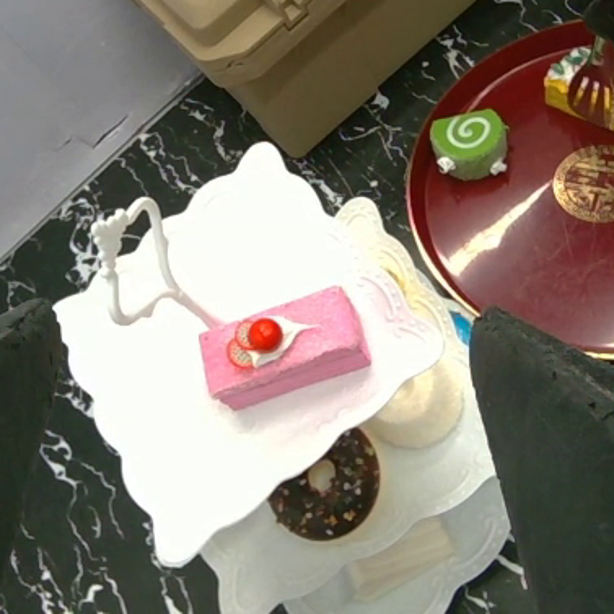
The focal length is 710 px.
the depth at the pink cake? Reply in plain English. Looks like 11.2 in.
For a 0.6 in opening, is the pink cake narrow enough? No
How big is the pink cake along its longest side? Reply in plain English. I'd guess 2.6 in.
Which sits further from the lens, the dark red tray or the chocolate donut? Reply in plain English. The dark red tray is deeper.
